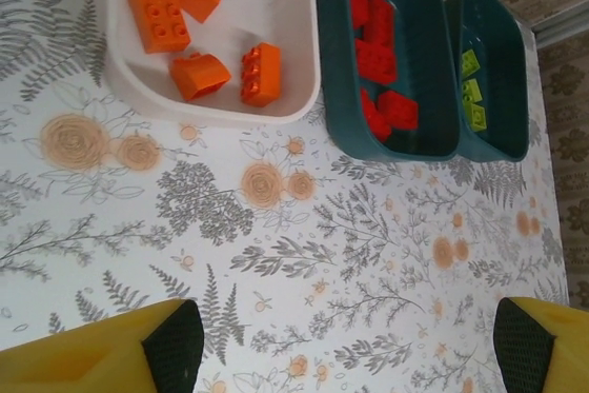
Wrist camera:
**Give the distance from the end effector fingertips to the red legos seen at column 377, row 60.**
Looks like 40.6 centimeters.

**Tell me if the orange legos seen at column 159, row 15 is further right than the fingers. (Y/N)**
N

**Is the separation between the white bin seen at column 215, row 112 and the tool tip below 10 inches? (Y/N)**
Y

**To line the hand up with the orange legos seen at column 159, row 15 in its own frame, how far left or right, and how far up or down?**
You'd move 14.1 centimeters left and 4.0 centimeters up.

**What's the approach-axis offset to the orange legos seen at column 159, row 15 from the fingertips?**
26.2 centimeters from the fingertips.

